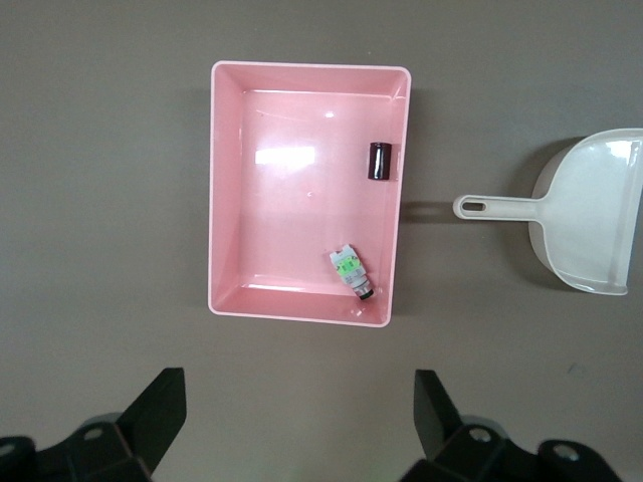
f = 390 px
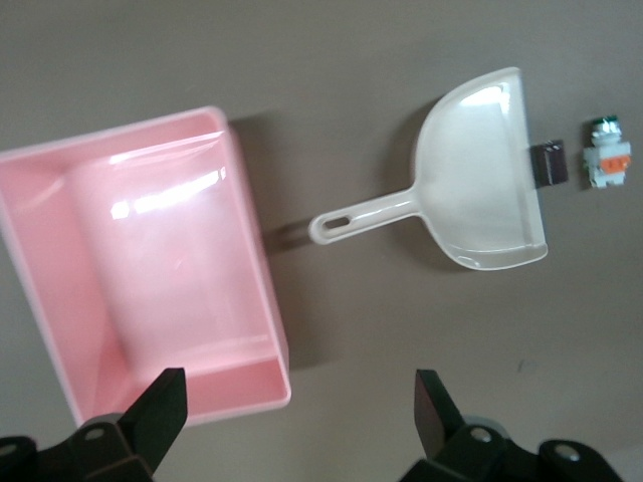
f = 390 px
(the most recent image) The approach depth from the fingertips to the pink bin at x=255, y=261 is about 24.2 centimetres.
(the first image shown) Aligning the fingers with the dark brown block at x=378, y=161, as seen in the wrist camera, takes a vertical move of 14.5 centimetres up.
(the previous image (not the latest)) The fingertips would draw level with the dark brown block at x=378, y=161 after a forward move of 39.5 centimetres.
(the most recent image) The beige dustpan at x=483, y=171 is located 41.1 centimetres from the end effector's fingertips.
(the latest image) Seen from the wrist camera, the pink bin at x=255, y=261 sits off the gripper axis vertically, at 2.4 centimetres up.
